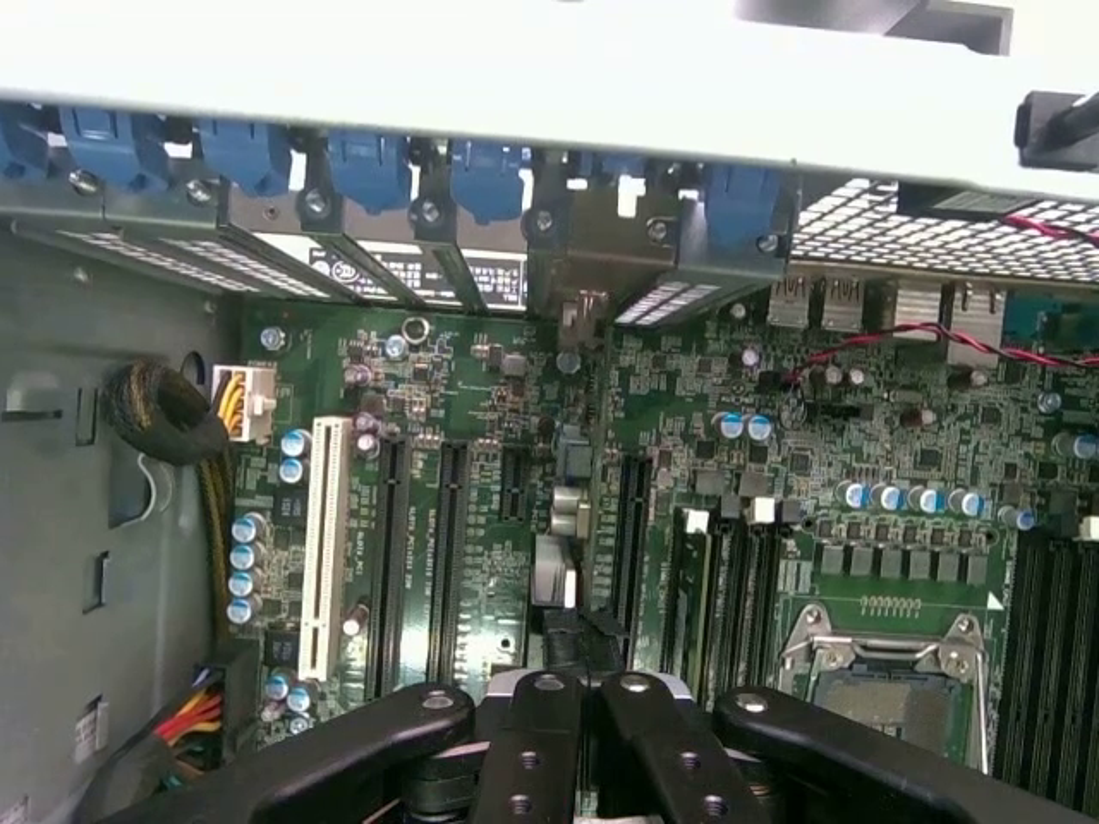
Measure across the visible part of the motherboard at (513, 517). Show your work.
Real span ≈ 27.4 cm
Endpoints: (237, 507), (1019, 538)
Span in pixels = √((1019 − 237)² + (538 − 507)²) = 783 px
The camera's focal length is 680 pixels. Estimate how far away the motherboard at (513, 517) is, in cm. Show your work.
Depth = focal length × real span / span in pixels = 680 × 27.4 / 783 = 23.8 cm
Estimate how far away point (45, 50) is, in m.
0.078
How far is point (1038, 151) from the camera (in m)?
0.083
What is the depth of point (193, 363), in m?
0.214
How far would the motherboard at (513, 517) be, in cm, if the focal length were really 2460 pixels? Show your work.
Depth = focal length × real span / span in pixels = 2460 × 27.4 / 783 = 86.1 cm
